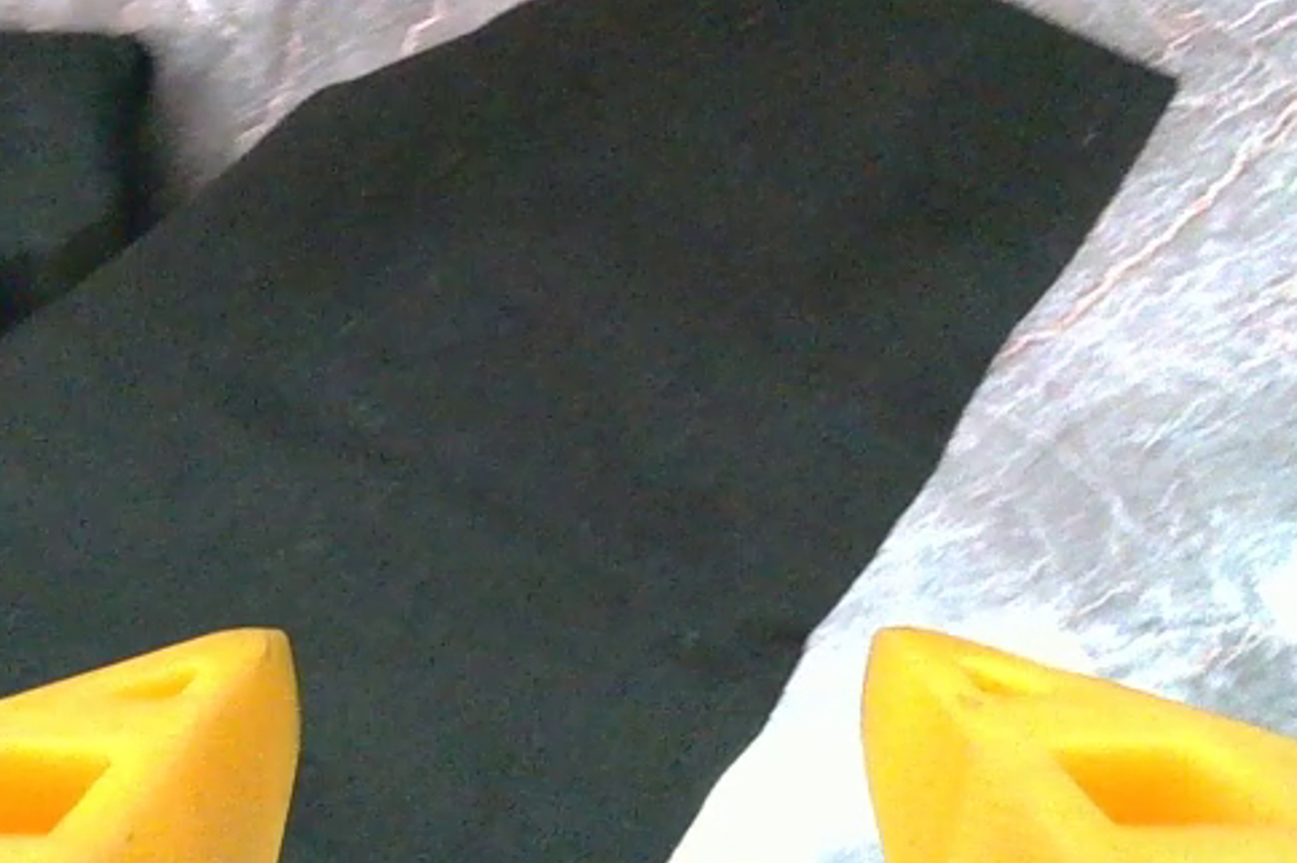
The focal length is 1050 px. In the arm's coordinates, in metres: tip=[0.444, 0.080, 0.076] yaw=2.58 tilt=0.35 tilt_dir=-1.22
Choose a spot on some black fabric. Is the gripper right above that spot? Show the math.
Black fabric: pixel (548, 371)
Where the gripper would land: (681, 458)
Offset right in the picture ~ -0.018 m
Offset up in the picture ~ 0.011 m
Picture right, in the arm's axes = (cos(yaw), sin(yaw)) = (cos(2.58), sin(2.58)) = (-0.846, 0.533)
Picture up, in the arm's axes = (-sin(yaw), cos(yaw)) = (-0.533, -0.846)
Move = offset right * picture right + offset up * picture up = -0.018 * (-0.846, 0.533) + 0.011 * (-0.533, -0.846) = (0.009, -0.019) m
New position = tip + move = (0.444, 0.080) + (0.009, -0.019) = (0.453, 0.061) m
Length of the move = sqrt(0.009**2 + (-0.019)**2) = 0.021 m
Lined up (within 0.02 m)? 0.021 >= 0.02, so no
